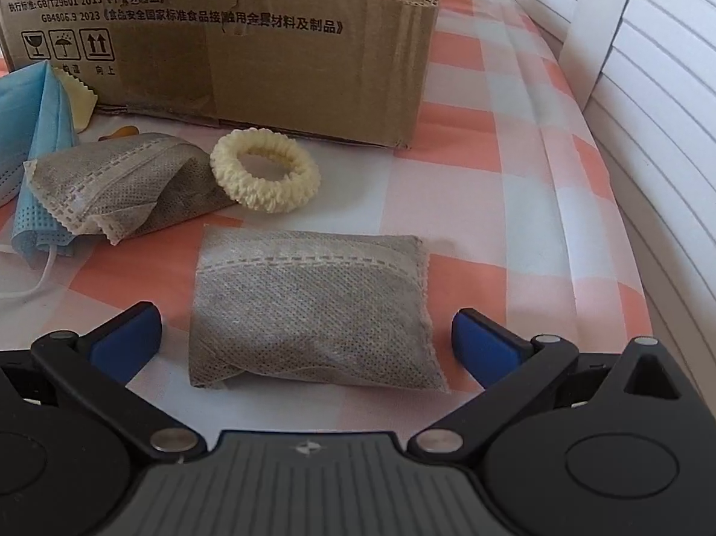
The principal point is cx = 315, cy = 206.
Operator: What are the coordinates, in mm, of the cream scrunchie in a camera-centered frame with axes x right, y down, z forward?
Robot: (-19, -5, 174)
